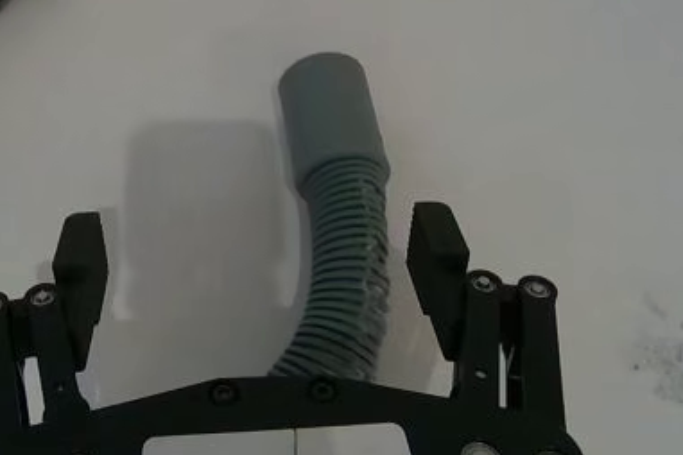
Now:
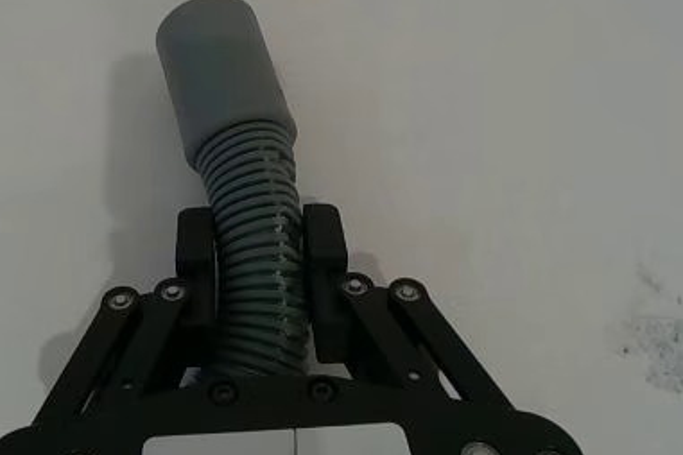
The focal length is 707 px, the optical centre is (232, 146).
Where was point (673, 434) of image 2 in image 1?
[678, 441]
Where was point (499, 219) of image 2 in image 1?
[522, 252]
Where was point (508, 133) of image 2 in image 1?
[529, 178]
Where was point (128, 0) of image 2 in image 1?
[196, 60]
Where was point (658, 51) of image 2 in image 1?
[660, 108]
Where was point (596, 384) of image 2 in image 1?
[609, 396]
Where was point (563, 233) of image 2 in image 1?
[579, 266]
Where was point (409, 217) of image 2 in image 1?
hidden
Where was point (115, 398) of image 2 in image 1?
on the gripper
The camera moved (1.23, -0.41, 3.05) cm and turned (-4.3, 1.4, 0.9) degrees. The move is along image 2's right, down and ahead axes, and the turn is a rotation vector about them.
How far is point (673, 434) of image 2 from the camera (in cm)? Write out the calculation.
In image 1: (678, 441)
Lens distortion: small
Corrected for the turn = (678, 441) rotated by (4.3, -1.4, -0.9) degrees = (647, 370)
Shift in y = 370 - 434 = -64 px
Pixels from centre = 370 - 146 = 224 px
Depth = (focal length × move down - pixels from centre × move ahead) / shift = (707 × (-0.41) - 224 × 3.05) / (-64) = (-289.87 - 683.2) / (-64) = -973.07 / (-64) = 15.2 cm
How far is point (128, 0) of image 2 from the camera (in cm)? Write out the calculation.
In image 1: (196, 60)
Lens distortion: small
Corrected for the turn = (196, 60) rotated by (4.3, -1.4, -0.9) degrees = (176, 6)
Shift in x = 176 - 128 = 48 px
Pixels from centre = 176 - 232 = -56 px
Depth = (focal length × move right - pixels from centre × move ahead) / shift = (707 × 1.23 - (-56) × 3.05) / 48 = (869.61 - (-170.8)) / 48 = 1040.41 / 48 = 21.7 cm
